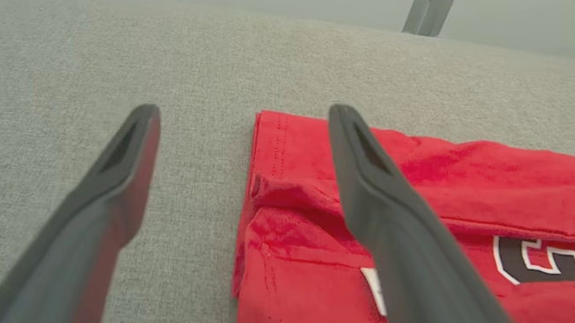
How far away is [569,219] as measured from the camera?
0.848 feet

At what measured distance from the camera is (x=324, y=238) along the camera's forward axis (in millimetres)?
228

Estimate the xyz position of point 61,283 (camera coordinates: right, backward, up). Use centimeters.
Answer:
(-3.4, -6.2, -1.9)

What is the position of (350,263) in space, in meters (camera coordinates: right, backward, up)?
(0.029, -0.217, -0.048)

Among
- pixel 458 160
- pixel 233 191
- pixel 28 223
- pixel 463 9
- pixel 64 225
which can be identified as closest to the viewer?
pixel 64 225

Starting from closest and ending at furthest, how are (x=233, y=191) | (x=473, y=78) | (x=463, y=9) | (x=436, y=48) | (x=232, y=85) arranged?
(x=233, y=191)
(x=232, y=85)
(x=473, y=78)
(x=436, y=48)
(x=463, y=9)

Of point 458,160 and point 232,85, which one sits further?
point 232,85

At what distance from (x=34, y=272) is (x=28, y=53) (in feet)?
1.064

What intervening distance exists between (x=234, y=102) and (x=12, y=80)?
167 mm

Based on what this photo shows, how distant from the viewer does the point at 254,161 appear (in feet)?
0.833

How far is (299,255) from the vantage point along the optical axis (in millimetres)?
216

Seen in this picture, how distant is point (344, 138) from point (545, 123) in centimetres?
34.0

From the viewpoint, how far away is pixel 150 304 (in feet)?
0.648

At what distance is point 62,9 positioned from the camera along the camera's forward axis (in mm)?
393

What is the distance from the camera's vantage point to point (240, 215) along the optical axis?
0.785 ft

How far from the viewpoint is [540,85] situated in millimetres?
436

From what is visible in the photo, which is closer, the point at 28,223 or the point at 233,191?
the point at 28,223

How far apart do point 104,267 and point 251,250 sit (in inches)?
5.21

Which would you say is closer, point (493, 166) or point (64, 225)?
point (64, 225)

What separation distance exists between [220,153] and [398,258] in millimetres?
203

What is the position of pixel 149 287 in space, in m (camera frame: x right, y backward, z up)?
(-0.065, -0.202, -0.059)

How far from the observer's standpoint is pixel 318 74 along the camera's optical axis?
36.3 centimetres

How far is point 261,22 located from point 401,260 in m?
0.406
